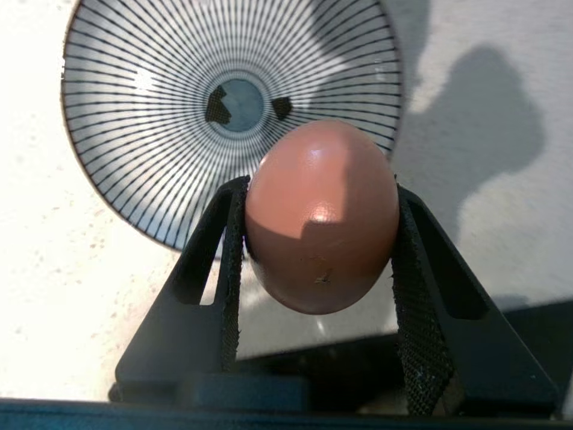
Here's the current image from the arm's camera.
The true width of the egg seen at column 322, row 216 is 4 cm.
